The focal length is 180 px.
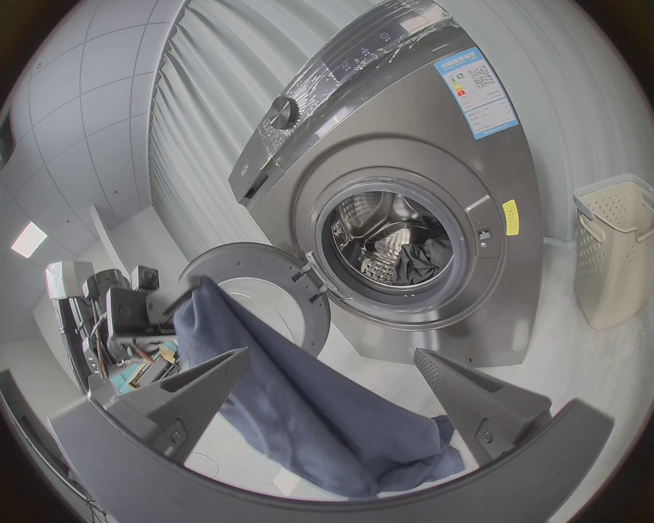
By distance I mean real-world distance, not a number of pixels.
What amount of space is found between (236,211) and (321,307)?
124.0 centimetres

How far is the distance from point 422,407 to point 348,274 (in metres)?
0.480

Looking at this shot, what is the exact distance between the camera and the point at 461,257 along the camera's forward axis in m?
0.258

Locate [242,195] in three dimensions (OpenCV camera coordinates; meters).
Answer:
(-0.226, -0.174, 0.425)

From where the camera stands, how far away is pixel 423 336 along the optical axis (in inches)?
16.57

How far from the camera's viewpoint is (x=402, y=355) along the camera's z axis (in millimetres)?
533

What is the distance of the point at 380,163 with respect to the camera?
0.808 feet

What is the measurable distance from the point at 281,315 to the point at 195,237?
247.6cm

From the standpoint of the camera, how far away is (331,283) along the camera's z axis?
1.611 ft

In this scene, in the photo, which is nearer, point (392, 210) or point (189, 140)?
point (392, 210)

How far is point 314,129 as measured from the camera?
0.808ft

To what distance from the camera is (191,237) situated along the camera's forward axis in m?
2.181

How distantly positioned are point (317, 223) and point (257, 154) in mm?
204

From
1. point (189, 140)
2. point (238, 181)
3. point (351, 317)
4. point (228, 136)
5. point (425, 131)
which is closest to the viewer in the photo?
point (425, 131)

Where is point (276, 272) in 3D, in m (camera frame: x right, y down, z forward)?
(-0.127, 0.029, 0.427)

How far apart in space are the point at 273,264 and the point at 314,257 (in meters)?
0.108

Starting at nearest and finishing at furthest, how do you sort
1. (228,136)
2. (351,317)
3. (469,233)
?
1. (469,233)
2. (351,317)
3. (228,136)

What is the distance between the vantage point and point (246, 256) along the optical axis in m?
0.400

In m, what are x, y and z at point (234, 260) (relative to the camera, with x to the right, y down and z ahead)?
(-0.223, 0.000, 0.394)

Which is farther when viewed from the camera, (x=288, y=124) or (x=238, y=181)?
(x=238, y=181)

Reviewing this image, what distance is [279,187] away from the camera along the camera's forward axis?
1.191 feet

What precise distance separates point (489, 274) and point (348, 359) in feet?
2.241

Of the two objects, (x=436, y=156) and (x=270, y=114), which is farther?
(x=270, y=114)
